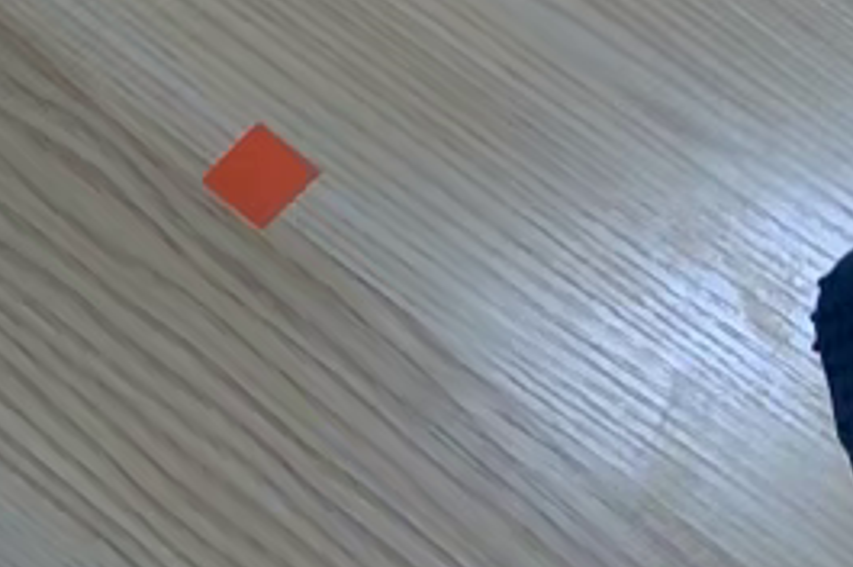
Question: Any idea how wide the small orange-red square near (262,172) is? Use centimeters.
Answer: 1.9

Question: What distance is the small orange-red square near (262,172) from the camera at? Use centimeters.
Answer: 30.0

